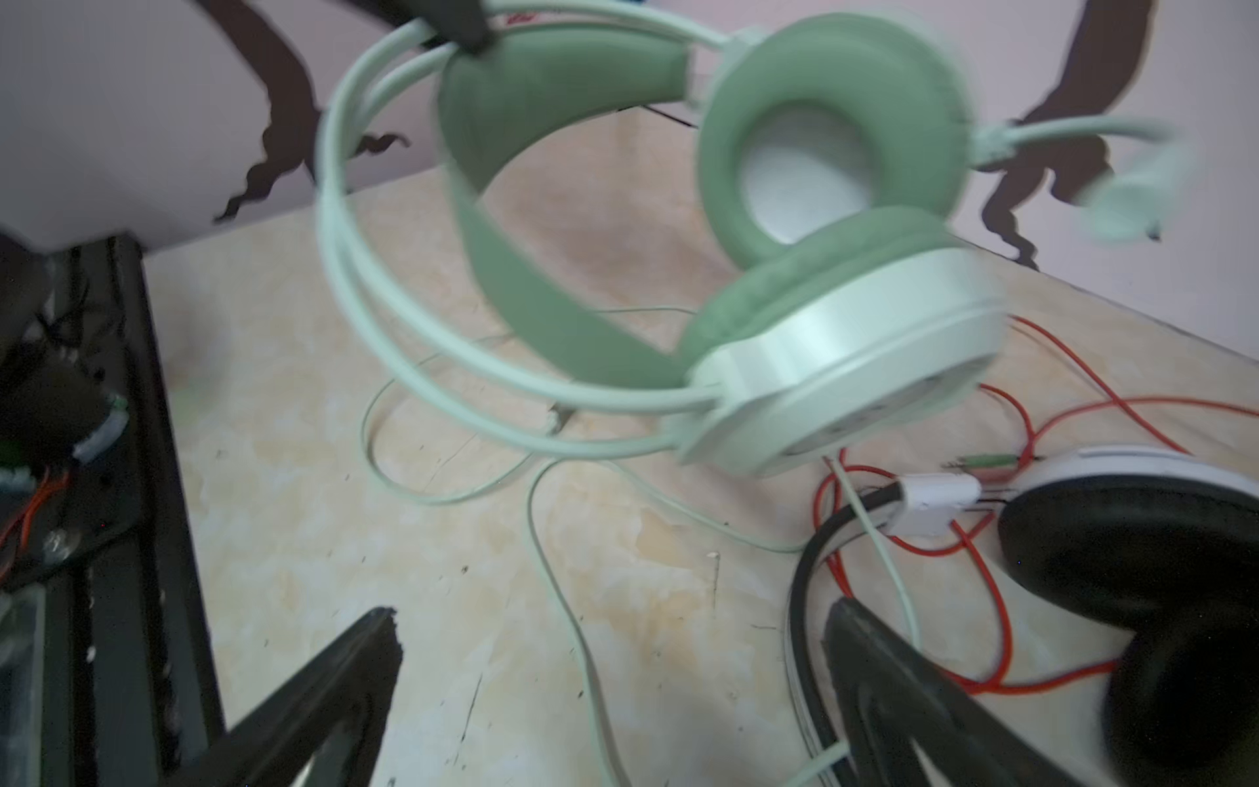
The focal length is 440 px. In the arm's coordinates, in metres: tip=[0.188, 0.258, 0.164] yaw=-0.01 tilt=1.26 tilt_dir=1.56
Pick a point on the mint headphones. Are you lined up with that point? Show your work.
Mint headphones: pixel (850, 337)
Spot straight below the gripper: (603, 749)
Offset right in the image ≈ 0.063 m
Offset up in the image ≈ 0.055 m
Image right, in the arm's axes = (cos(yaw), sin(yaw)) = (cos(-0.01), sin(-0.01)) = (1.000, -0.010)
Image up, in the arm's axes = (-sin(yaw), cos(yaw)) = (0.010, 1.000)
Move = offset right · image right + offset up · image up = 0.063 · (1.000, -0.010) + 0.055 · (0.010, 1.000) = (0.064, 0.054) m
Goal = tip + move = (0.188, 0.258) + (0.064, 0.054) = (0.252, 0.312) m
Distance to move = √(0.064² + 0.054²) = 0.084 m
Lined up (within 0.02 m)? 0.084 ≥ 0.02, so no
